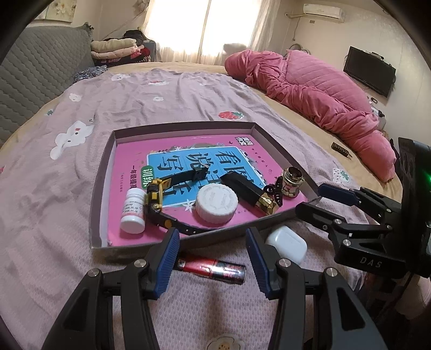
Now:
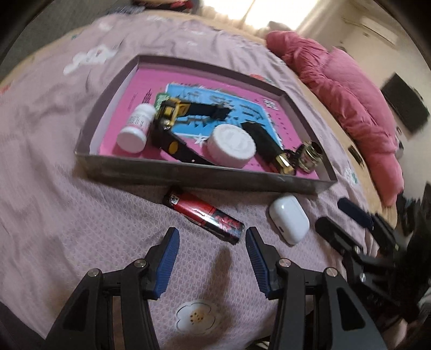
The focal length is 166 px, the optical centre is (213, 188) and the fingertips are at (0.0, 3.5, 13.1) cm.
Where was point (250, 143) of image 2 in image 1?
[231, 196]
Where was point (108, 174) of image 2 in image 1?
[122, 257]
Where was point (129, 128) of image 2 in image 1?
[128, 217]
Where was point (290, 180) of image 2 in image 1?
[277, 215]
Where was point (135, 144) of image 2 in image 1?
[137, 228]
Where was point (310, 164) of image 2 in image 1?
[293, 190]
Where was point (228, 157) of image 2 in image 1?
[215, 217]
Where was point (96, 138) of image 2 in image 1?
[102, 227]
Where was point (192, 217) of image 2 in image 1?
[200, 272]
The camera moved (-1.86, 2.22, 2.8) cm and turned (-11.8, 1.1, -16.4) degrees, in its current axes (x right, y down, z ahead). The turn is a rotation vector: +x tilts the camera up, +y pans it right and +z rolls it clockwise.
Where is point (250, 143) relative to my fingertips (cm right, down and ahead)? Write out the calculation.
Same point in image 1: (231, 196)
Lens distortion: too large to triangulate
Depth ≈ 17.1 cm
Right of the camera ≈ 3.9 cm
Down from the camera ≈ -4.8 cm
From the fingertips = (right, down, depth) − fingertips = (3.9, -4.8, 17.1) − (0.0, 3.5, 13.1) = (3.9, -8.3, 4.0) cm
Between the fingers? no
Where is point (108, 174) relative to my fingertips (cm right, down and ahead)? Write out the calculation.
Same point in image 1: (122, 257)
Lens distortion: too large to triangulate
Depth ≈ 11.2 cm
Right of the camera ≈ -8.3 cm
Down from the camera ≈ -1.1 cm
From the fingertips = (right, down, depth) − fingertips = (-8.3, -1.1, 11.2) − (0.0, 3.5, 13.1) = (-8.3, -4.6, -1.9) cm
Between the fingers? no
